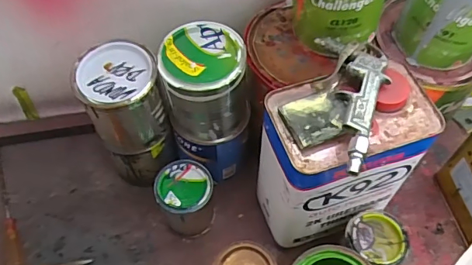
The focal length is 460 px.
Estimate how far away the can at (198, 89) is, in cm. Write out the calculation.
Opposite edges: (203, 20), (203, 143)
True span ≈ 15.4 cm
Span in the image = 143 − 20 = 123 px
Depth = focal length × true span / span in the image = 460 × 15.4 / 123 = 57.6 cm
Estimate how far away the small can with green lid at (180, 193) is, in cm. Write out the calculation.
Opposite edges: (183, 159), (183, 235)
True span ≈ 10.6 cm
Span in the image = 235 − 159 = 76 px
Depth = focal length × true span / span in the image = 460 × 10.6 / 76 = 64.2 cm
